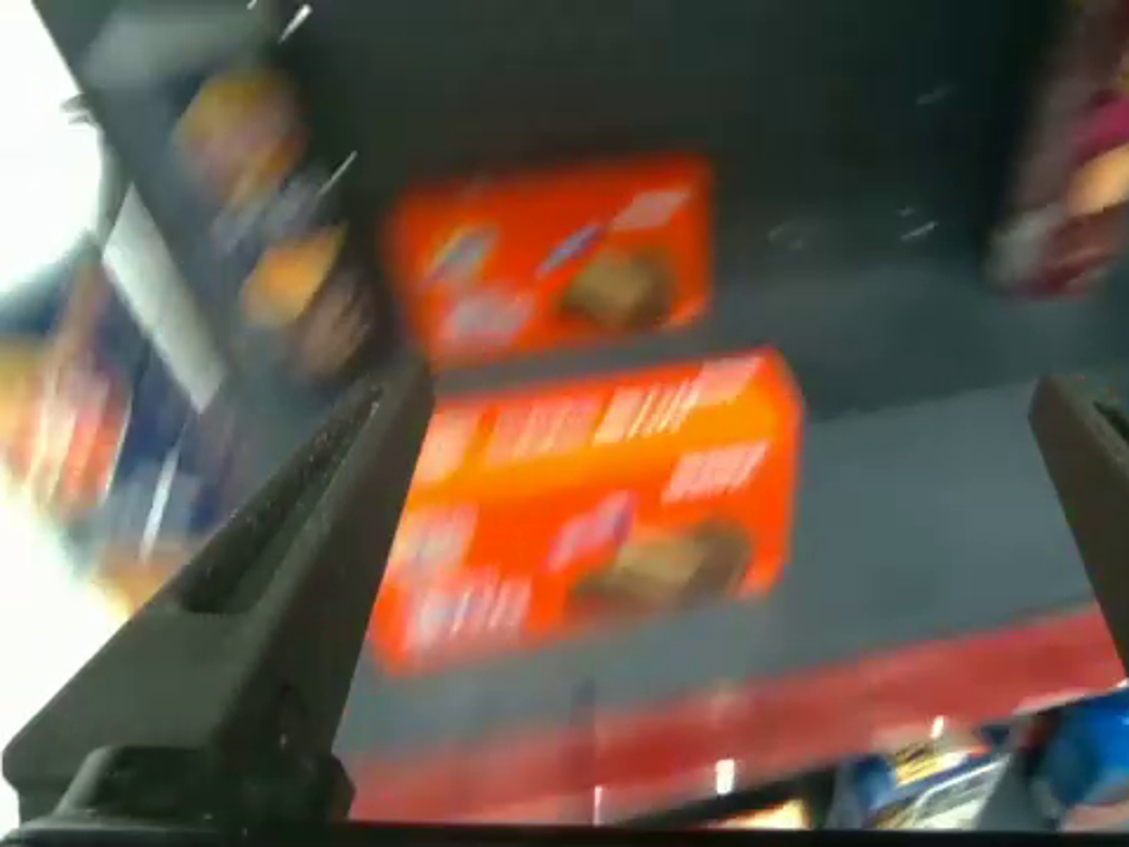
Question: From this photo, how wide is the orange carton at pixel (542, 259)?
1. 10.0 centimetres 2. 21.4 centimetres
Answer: 1.

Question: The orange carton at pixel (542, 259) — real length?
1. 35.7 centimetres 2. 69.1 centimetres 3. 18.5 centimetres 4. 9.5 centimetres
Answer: 3.

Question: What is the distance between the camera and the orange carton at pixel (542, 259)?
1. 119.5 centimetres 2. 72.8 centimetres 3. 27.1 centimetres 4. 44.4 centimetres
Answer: 4.

